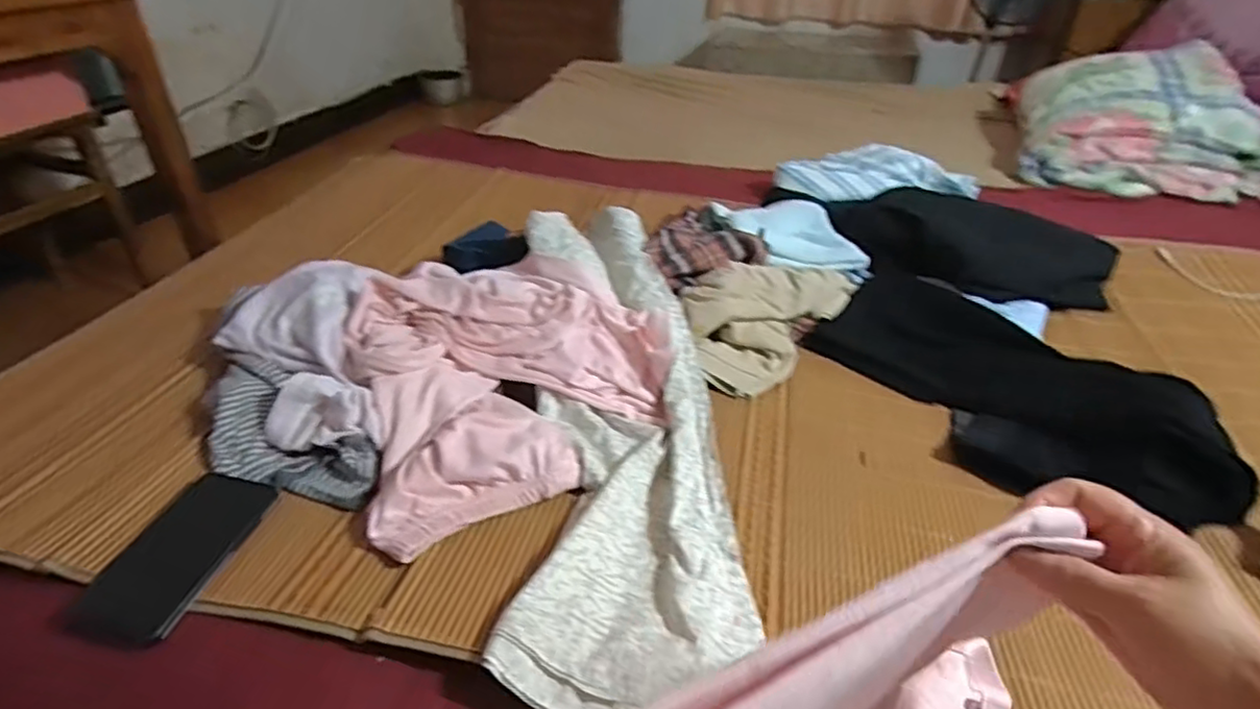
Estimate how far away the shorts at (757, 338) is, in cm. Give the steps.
Edges: (680, 291), (856, 289)
Real size across the view ~ 23.4 cm
Apparent size = sqrt((856 - 680)**2 + (291 - 289)**2) = 176 px
Focal length ~ 660 px
Distance from the camera = focal length * real size / apparent size = 660 * 23.4 / 176 = 87.7 cm
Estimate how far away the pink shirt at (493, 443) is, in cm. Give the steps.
Edges: (344, 362), (671, 362)
Real size across the view ~ 36.0 cm
Apparent size = 671 - 344 = 327 px
Distance from the camera = focal length * real size / apparent size = 660 * 36.0 / 327 = 72.7 cm
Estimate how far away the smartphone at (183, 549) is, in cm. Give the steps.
Edges: (244, 480), (99, 641)
Real size across the view ~ 18.5 cm
Apparent size = sqrt((244 - 99)**2 + (641 - 480)**2) = 217 px
Distance from the camera = focal length * real size / apparent size = 660 * 18.5 / 217 = 56.3 cm
